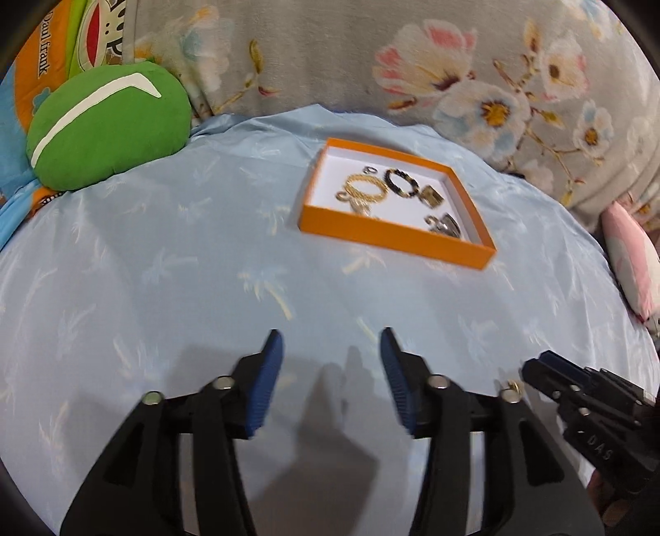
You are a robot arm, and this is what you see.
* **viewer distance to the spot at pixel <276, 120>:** 0.397m
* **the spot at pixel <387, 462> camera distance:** 0.106m
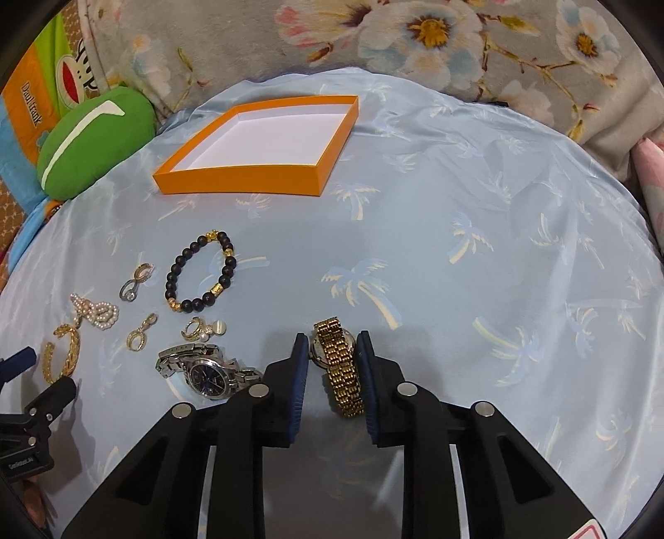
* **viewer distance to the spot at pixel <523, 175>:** 0.218m
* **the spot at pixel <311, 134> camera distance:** 0.290m
